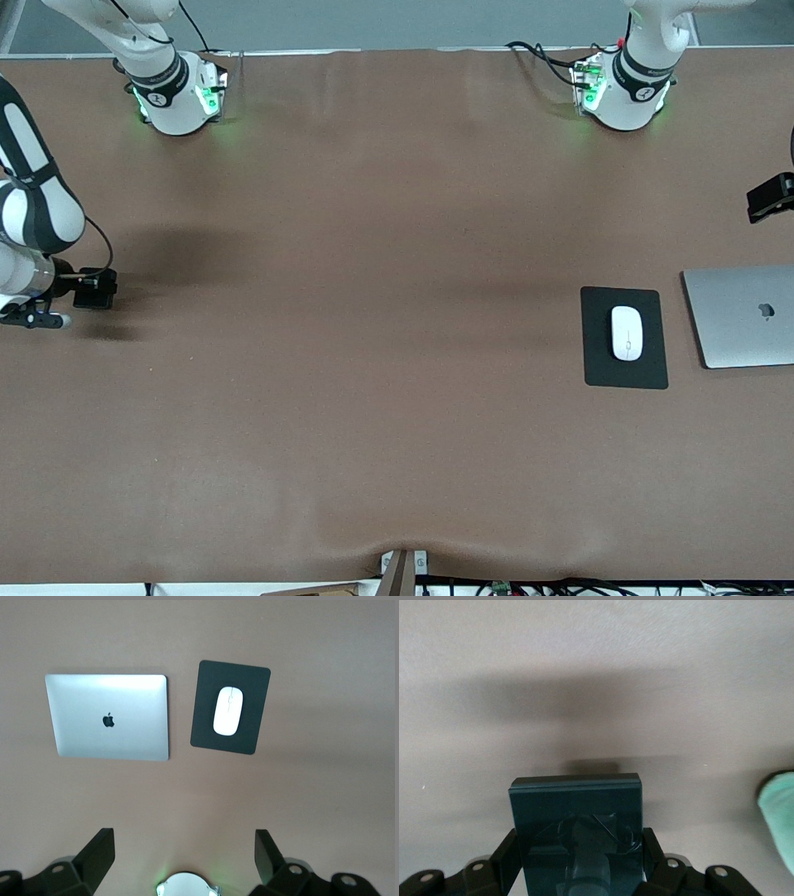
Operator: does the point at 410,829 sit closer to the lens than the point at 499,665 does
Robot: no
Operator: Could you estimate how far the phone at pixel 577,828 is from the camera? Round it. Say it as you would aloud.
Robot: thirteen centimetres
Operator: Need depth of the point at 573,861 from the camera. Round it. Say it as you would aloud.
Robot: fourteen centimetres
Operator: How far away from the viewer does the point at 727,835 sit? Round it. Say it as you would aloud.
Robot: eighteen centimetres
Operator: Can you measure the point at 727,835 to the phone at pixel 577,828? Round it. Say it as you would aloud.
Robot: twelve centimetres
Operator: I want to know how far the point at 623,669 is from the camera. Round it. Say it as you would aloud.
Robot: fourteen centimetres
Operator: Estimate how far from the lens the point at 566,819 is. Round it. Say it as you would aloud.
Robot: thirteen centimetres
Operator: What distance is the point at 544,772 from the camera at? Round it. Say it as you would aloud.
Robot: sixteen centimetres
